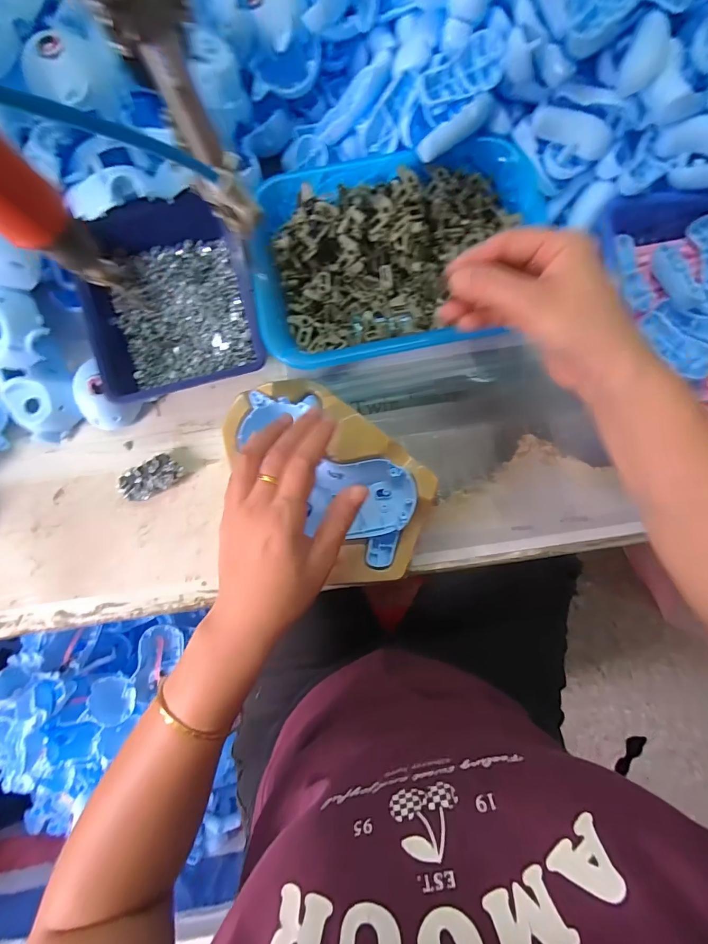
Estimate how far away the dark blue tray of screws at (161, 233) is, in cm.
36.8
